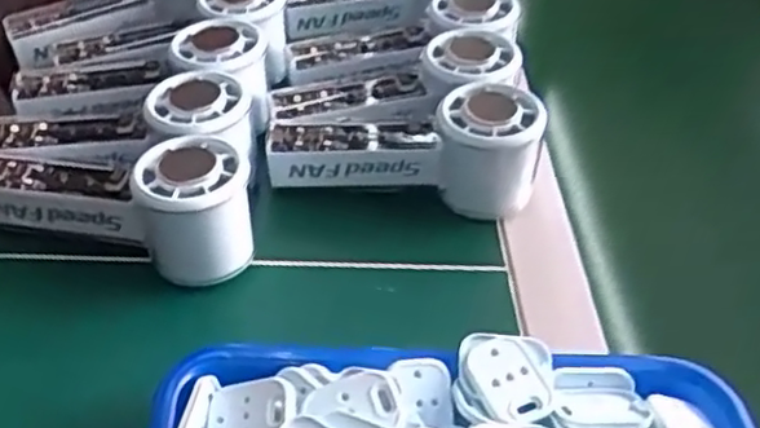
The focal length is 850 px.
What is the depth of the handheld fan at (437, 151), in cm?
48.1
